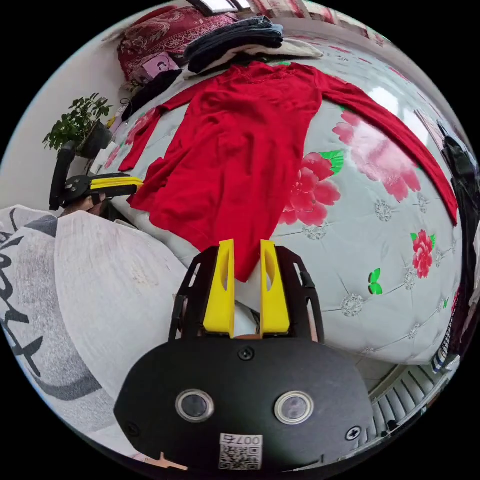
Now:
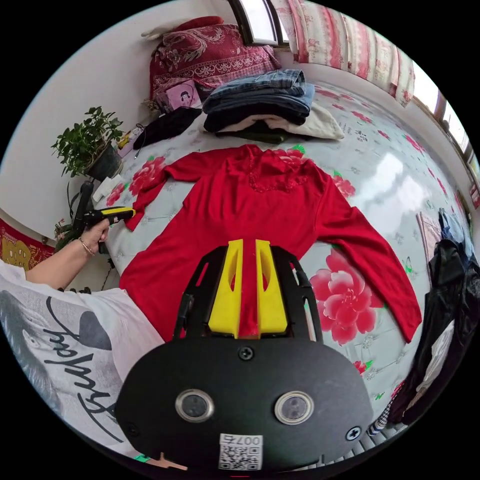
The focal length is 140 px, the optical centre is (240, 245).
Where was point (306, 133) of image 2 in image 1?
[286, 53]
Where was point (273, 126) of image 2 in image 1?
[253, 52]
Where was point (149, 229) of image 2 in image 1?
[149, 153]
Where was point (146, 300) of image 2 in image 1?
[149, 210]
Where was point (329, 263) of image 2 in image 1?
[346, 117]
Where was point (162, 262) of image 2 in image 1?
[164, 163]
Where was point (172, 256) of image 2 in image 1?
[175, 153]
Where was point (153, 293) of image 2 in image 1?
[157, 197]
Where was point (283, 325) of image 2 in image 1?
on the gripper
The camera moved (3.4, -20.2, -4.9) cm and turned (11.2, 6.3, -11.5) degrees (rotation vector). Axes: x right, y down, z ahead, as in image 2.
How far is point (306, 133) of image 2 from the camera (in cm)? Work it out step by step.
Match in image 1: (286, 53)
Lens distortion: too large to triangulate
Depth ~ 35.2 cm
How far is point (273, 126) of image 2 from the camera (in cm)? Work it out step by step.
Match in image 1: (253, 52)
Lens distortion: too large to triangulate
Depth ~ 35.7 cm
